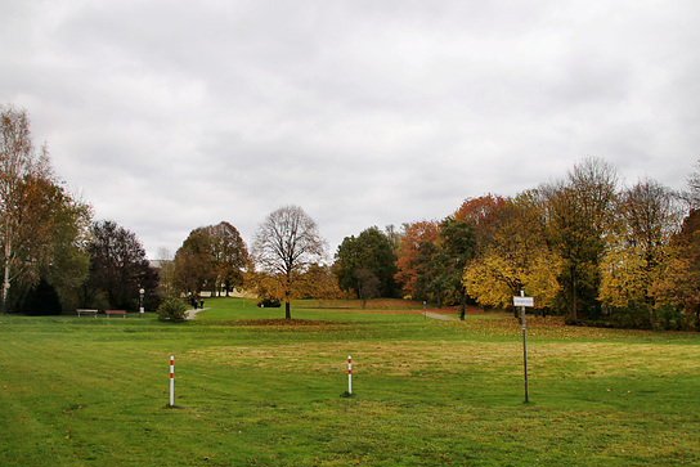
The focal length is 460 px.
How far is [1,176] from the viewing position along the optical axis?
40614 mm

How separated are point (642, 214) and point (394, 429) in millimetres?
39686

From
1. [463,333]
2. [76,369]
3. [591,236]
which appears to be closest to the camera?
[76,369]

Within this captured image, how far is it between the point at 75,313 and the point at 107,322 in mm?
15685

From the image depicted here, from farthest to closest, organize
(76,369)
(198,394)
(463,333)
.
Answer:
(463,333) → (76,369) → (198,394)

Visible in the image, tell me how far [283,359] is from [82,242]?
41075 millimetres

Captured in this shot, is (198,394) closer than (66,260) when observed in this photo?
Yes

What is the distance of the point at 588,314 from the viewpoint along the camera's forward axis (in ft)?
146

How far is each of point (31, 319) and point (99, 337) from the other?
1249cm

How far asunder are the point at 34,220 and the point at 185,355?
1172 inches

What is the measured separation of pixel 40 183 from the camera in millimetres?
42663

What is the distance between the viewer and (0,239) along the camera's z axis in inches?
1632

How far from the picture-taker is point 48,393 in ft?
38.3

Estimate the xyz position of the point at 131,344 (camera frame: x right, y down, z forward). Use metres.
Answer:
(-11.89, 6.05, 25.31)

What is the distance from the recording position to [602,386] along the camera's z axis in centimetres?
1378

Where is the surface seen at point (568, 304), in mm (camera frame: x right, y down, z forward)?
(21724, 7061, 45136)

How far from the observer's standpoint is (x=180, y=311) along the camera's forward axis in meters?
40.9

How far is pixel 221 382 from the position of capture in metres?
14.1

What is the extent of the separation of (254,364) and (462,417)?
10403 mm

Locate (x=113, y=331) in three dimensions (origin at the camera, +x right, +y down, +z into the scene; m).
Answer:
(-16.49, 6.85, 32.45)

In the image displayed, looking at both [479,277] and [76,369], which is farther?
[479,277]

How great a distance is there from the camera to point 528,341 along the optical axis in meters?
29.2

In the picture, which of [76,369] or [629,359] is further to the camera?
[629,359]
